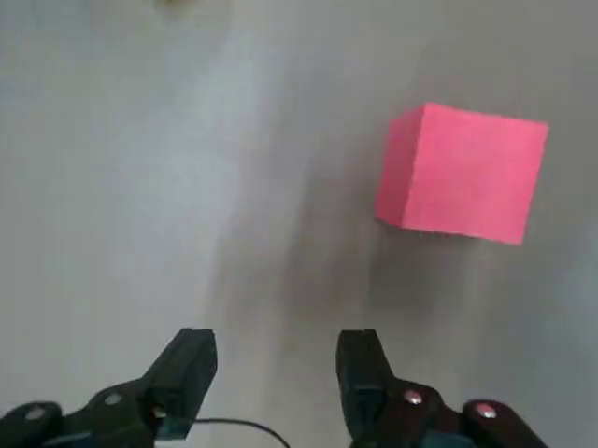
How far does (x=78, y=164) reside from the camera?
8.48 inches

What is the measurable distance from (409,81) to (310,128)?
0.219ft

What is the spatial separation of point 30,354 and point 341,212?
22.0cm

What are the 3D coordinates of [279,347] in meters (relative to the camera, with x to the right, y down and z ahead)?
(-0.015, 0.080, 0.240)

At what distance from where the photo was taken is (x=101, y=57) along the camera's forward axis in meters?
0.207

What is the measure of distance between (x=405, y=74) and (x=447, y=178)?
8.6 cm

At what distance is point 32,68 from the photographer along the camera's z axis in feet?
0.676

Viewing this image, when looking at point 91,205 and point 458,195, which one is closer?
point 458,195

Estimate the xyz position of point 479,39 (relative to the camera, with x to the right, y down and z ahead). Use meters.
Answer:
(0.108, -0.115, 0.217)

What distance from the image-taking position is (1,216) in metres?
0.217

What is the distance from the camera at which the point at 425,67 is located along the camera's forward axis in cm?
21.8

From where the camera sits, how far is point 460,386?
25.2 centimetres

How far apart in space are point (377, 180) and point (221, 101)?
0.106m

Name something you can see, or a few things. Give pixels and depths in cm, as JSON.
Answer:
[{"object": "red cube", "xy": [462, 173], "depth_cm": 16.9}]

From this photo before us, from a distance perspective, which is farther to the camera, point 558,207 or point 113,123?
point 558,207

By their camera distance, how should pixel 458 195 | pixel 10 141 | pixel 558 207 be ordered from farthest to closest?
1. pixel 558 207
2. pixel 10 141
3. pixel 458 195

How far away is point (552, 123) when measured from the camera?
228mm

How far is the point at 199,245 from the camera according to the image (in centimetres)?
22.7
